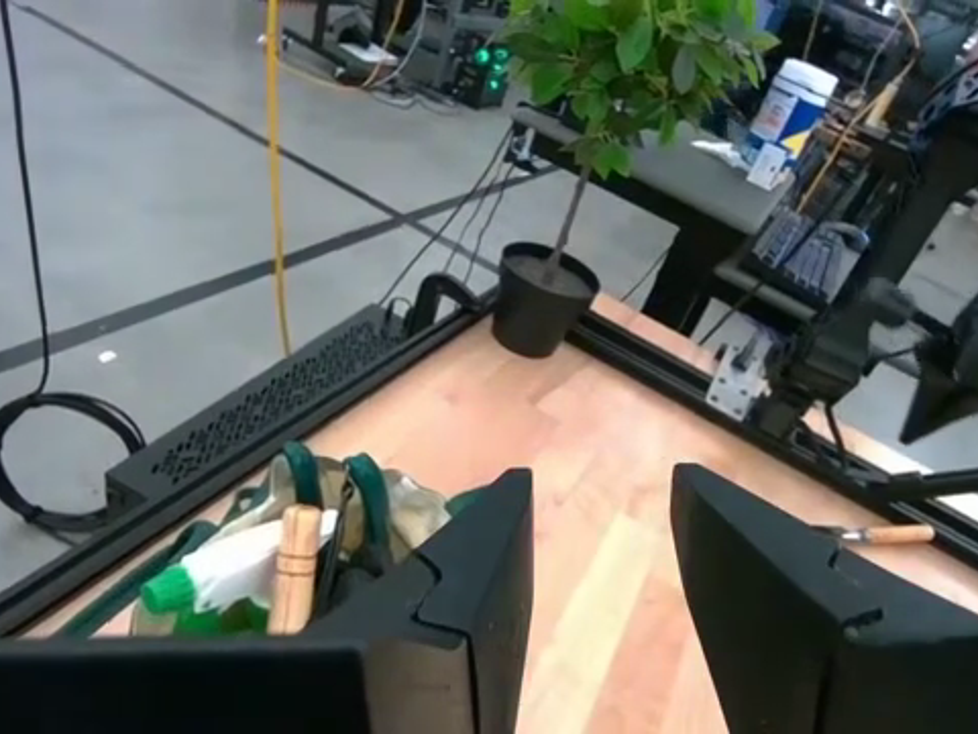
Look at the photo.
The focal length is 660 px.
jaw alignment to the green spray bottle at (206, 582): Left by 5.6 inches; down by 4.4 inches
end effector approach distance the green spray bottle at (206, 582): 4.7 inches
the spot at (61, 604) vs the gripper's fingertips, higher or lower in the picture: Lower
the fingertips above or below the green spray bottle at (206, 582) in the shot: Above
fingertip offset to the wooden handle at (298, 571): Left by 4.4 inches; down by 4.6 inches; forward by 5.3 inches
